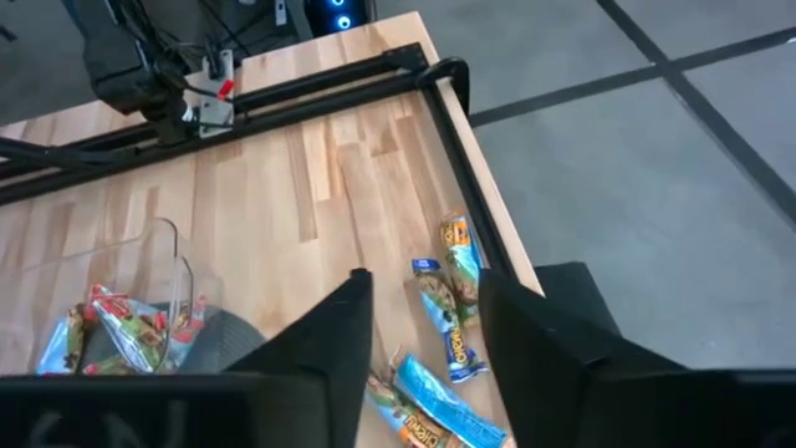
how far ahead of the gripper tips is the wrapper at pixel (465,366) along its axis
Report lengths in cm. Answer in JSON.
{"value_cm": 21.2}

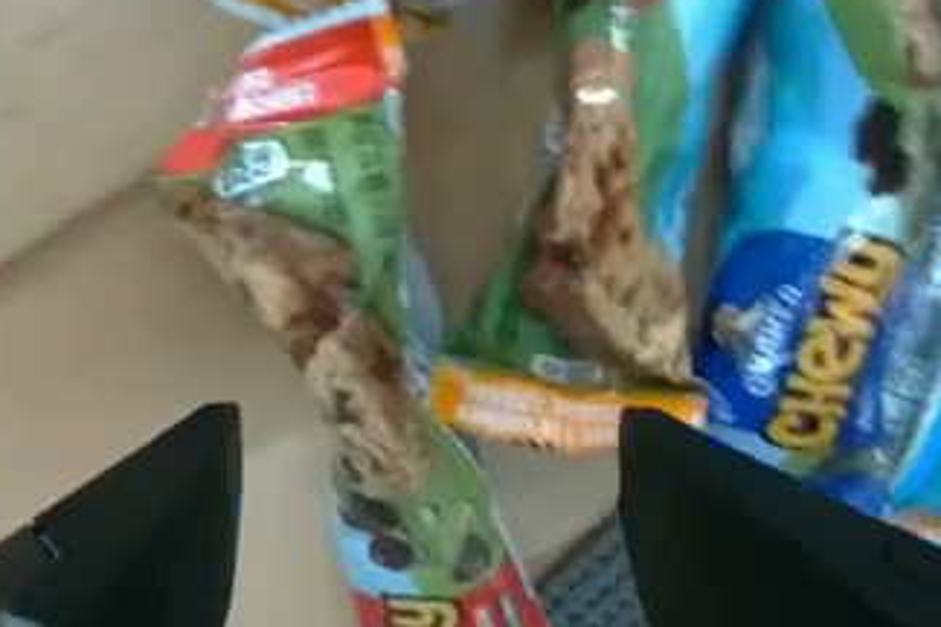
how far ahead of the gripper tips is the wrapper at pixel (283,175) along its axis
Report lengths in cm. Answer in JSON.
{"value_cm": 2.9}

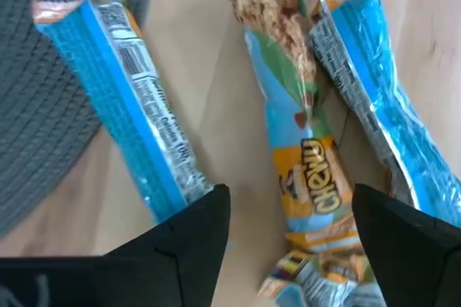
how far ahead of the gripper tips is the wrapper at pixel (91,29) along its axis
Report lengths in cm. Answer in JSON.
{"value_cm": 2.7}

